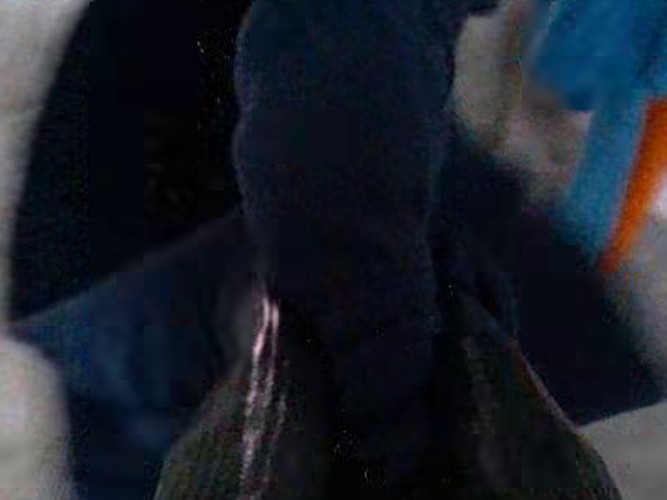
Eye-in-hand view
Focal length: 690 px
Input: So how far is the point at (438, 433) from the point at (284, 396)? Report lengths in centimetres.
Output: 1.5 cm
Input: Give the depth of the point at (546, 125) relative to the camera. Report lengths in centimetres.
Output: 93.0 cm
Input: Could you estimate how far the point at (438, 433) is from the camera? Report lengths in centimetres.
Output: 6.3 cm
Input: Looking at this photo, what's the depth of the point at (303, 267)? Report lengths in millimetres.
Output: 69 mm
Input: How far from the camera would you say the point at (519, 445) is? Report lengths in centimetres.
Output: 6.0 cm
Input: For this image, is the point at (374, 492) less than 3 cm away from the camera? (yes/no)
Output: no
